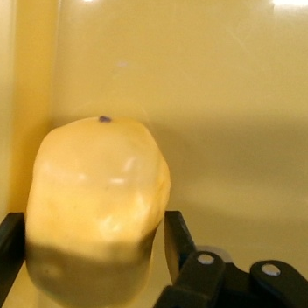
Find the gripper displacement, left-right and up-down in the camera view, that aligns it with the potato at (97, 206). Reply in plain English.
=> 0.1in to the right and 1.2in up to line up with the potato at (97, 206).
